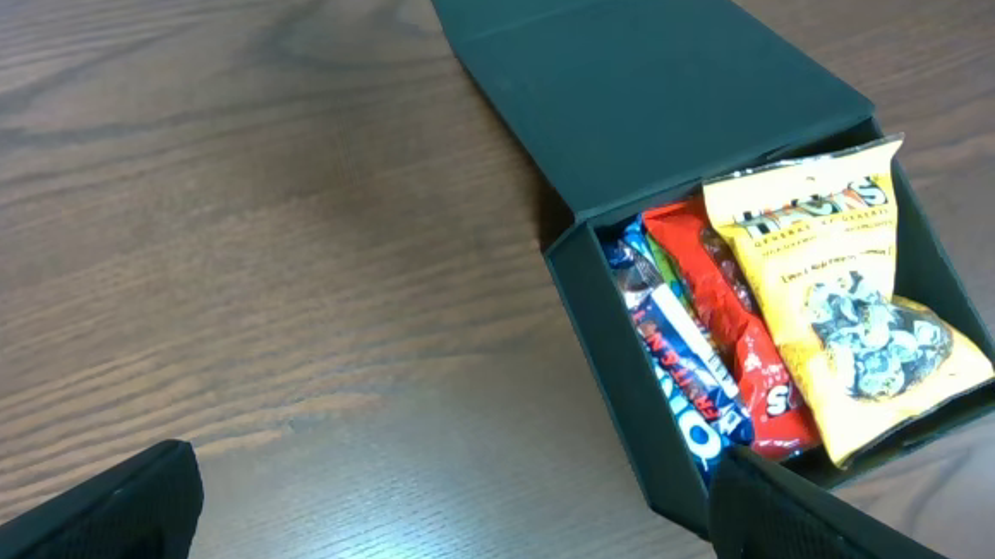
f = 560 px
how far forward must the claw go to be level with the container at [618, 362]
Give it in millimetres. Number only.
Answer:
204
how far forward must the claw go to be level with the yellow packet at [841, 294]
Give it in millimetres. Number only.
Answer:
209
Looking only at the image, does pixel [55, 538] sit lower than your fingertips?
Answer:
yes
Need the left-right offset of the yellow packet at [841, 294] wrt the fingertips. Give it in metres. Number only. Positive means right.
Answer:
0.224
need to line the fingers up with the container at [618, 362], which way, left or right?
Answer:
right
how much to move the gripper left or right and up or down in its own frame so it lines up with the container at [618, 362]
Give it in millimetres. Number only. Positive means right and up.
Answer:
[100, -119]
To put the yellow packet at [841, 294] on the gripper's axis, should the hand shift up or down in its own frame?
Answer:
down
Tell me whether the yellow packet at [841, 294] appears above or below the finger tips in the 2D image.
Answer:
above
